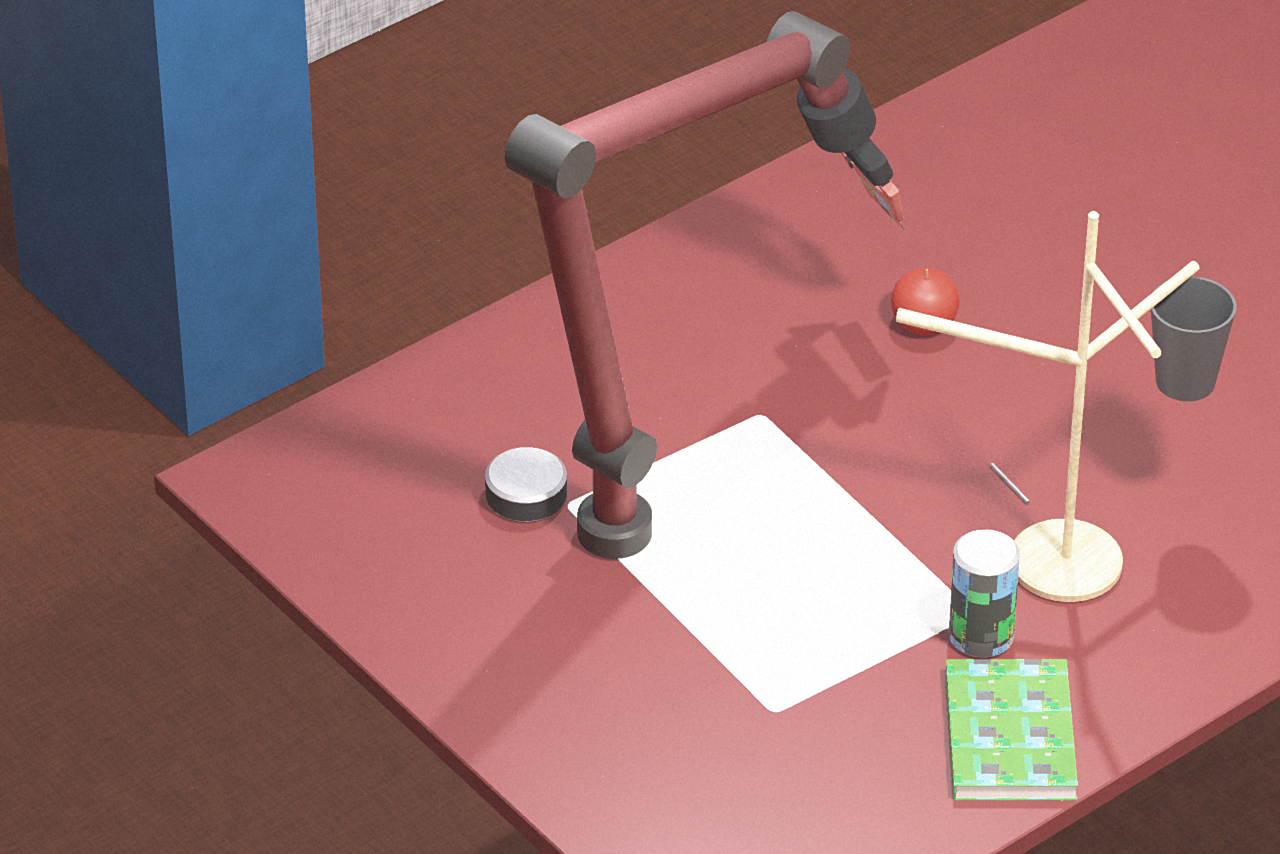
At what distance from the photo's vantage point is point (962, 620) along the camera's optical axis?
4.96m

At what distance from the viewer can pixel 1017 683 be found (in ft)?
16.20

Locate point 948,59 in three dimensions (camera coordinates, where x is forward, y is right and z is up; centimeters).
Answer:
(705.2, 43.9, 52.3)

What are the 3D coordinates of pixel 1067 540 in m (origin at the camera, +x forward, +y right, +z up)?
(5.066, 0.437, -0.116)

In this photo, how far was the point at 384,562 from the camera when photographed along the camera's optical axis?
5098mm

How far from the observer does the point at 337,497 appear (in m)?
5.17

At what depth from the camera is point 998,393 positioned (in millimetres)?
5294

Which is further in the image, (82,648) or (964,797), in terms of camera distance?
(82,648)

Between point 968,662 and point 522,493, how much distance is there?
50.7cm

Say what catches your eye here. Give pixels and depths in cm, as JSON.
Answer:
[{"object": "can", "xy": [984, 593], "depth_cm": 492.8}]

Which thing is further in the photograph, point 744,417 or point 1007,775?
point 744,417

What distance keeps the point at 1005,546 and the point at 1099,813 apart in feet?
3.57

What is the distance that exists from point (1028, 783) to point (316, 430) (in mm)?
900

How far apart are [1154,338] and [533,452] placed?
26.27 inches

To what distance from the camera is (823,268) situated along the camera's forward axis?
5.45 m

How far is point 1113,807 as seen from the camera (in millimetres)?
5958

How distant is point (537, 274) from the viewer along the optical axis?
669.8cm

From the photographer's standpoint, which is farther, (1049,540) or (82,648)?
(82,648)
